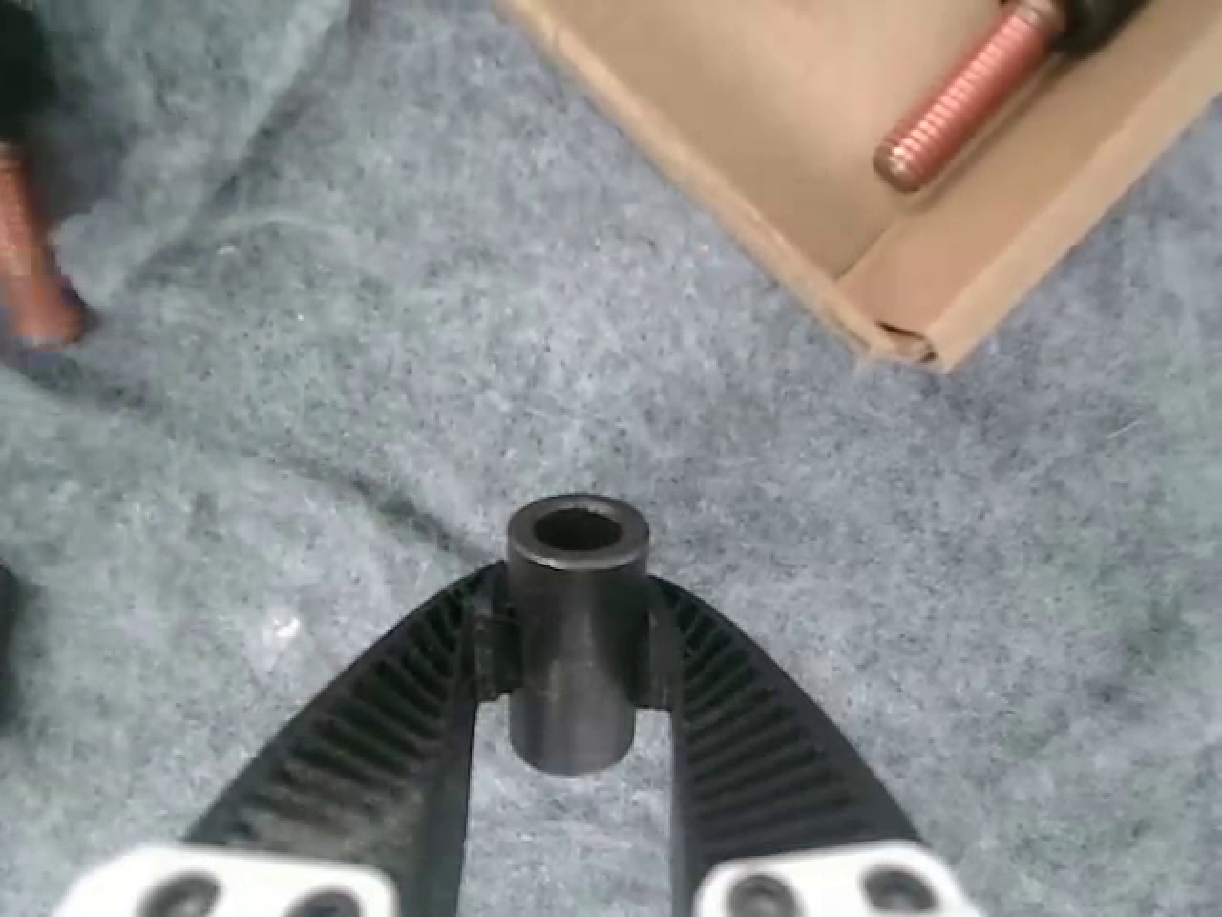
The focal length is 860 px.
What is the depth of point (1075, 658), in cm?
15.4
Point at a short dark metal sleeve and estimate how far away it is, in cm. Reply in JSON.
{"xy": [554, 581], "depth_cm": 11.0}
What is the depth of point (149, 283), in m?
0.140
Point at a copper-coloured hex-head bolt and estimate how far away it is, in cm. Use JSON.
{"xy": [995, 67], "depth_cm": 12.7}
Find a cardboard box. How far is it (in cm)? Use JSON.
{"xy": [760, 104], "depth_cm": 13.8}
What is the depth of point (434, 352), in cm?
14.4
